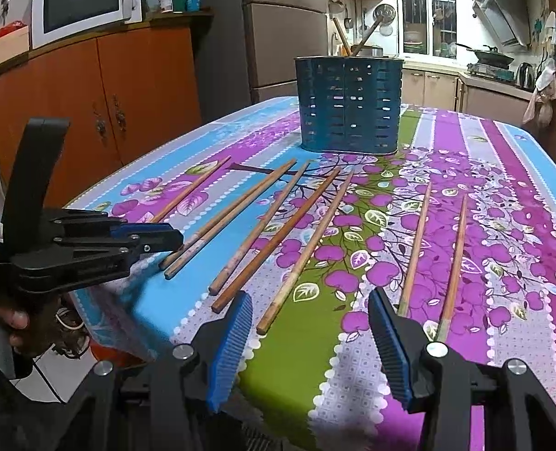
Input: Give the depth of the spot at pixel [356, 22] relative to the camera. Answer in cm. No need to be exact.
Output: 279 cm
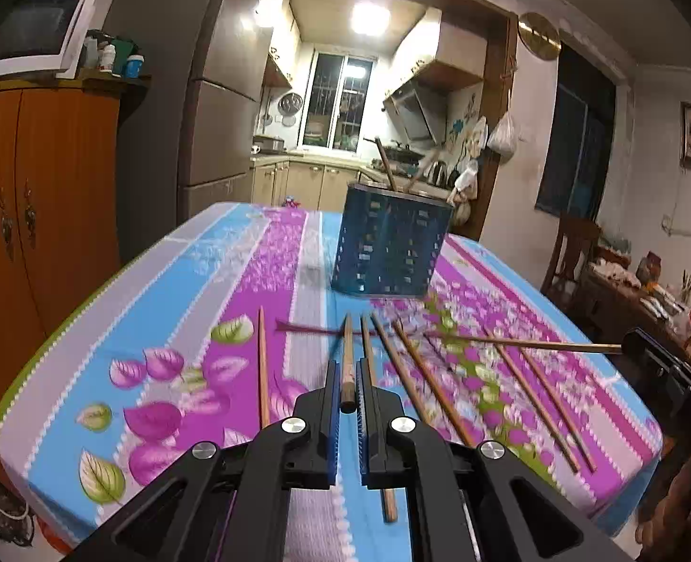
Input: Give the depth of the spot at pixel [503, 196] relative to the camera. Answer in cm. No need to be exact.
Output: 151 cm
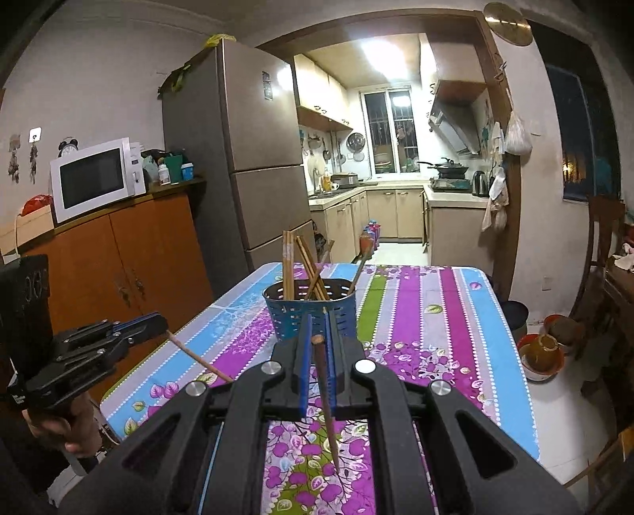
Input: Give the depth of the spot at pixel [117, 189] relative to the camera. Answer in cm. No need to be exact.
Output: 64 cm
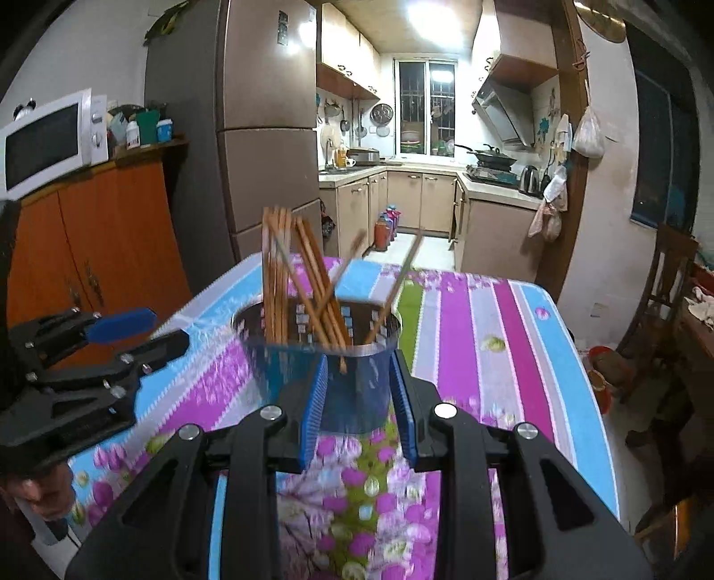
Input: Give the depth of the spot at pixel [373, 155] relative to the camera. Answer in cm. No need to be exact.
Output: 273 cm
